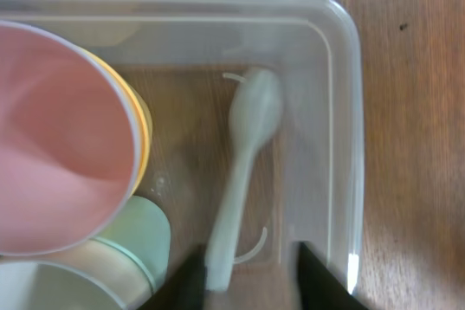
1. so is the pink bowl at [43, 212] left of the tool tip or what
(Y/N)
Y
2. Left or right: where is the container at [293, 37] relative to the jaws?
Right
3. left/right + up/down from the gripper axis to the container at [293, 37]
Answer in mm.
Right 29 millimetres, then up 61 millimetres
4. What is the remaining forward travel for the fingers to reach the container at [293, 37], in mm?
~143 millimetres
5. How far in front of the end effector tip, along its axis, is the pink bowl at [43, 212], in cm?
~1.4 centimetres
